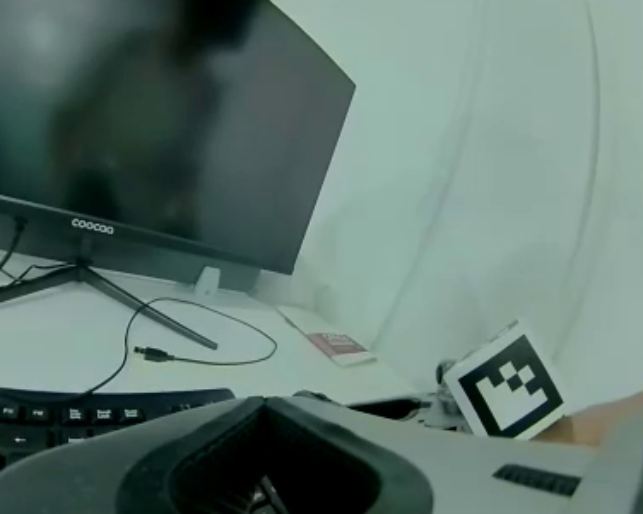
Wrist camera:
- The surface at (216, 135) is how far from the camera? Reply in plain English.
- From the lens, the surface at (216, 135) is about 27.6 cm away.
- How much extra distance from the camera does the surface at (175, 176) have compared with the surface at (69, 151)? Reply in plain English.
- Measured from the camera, the surface at (175, 176) sits behind the surface at (69, 151) by 9.1 cm.
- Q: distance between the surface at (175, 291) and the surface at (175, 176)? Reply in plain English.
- In the real scene, the surface at (175, 291) and the surface at (175, 176) are separated by 22.7 cm, point to point.
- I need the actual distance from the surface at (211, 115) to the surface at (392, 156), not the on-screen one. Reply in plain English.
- The estimated distance from the surface at (392, 156) to the surface at (211, 115) is 52.0 cm.
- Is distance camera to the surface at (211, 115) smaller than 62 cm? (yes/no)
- yes
